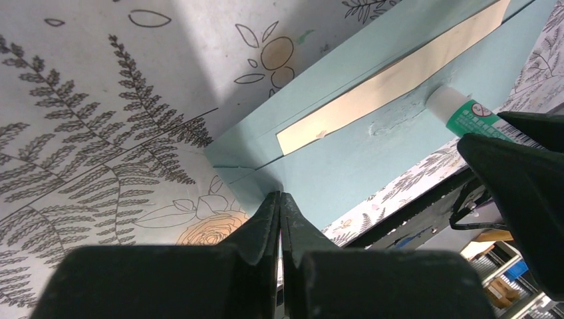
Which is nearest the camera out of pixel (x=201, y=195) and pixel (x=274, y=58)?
pixel (x=274, y=58)
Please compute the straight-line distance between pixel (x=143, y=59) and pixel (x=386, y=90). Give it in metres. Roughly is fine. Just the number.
0.11
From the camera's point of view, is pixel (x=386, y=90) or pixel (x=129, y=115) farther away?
pixel (x=386, y=90)
